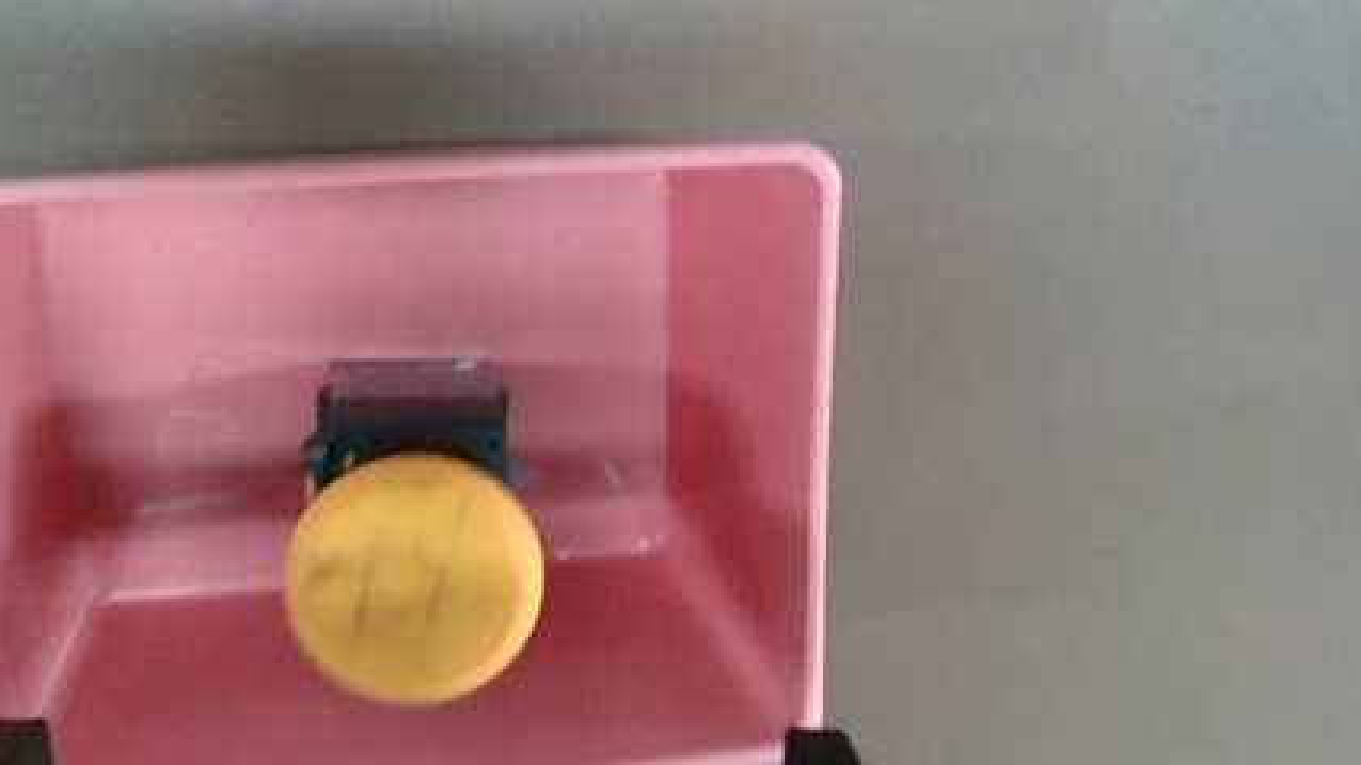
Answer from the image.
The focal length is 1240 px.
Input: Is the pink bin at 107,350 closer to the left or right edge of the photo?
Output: left
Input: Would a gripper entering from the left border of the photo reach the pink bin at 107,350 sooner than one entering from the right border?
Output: yes
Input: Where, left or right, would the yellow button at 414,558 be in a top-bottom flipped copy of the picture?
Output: left
